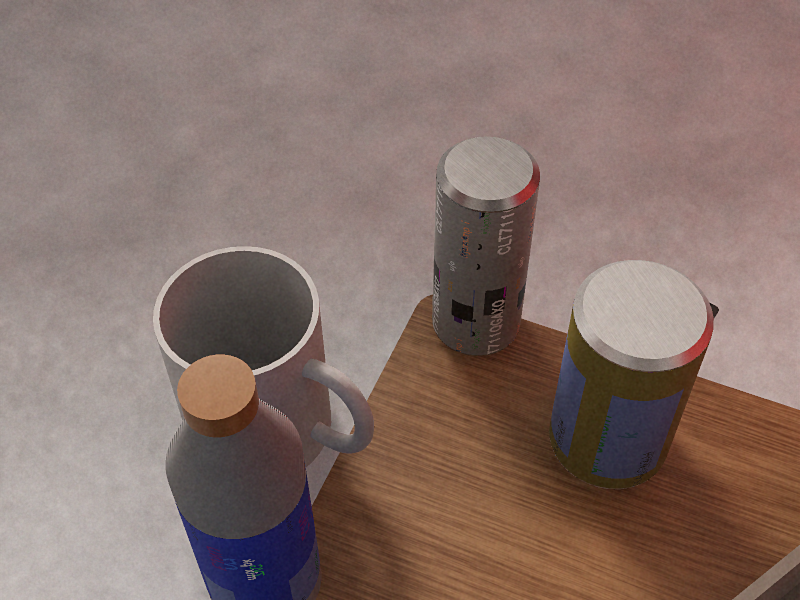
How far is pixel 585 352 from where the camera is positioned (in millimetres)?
515

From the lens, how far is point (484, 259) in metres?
0.573

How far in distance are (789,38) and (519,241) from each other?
38.1 centimetres

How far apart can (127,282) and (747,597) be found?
405 mm

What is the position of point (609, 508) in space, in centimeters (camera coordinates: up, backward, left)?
(-11.2, -58.7, -11.2)

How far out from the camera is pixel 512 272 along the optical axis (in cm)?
58.9

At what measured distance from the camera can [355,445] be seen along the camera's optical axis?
564mm

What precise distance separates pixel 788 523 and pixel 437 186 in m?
0.258

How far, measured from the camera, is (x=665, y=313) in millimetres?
515

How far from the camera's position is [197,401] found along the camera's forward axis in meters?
0.417

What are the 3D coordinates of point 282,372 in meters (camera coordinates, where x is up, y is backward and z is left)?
(-0.035, -0.524, 0.056)

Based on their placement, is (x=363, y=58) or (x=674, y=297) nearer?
(x=674, y=297)

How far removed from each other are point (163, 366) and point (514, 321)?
0.682 feet

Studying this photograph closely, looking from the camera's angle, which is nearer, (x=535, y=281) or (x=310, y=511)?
(x=310, y=511)

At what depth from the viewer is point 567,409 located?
562 mm

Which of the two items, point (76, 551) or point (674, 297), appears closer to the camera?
point (674, 297)

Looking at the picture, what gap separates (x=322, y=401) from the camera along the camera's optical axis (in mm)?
583
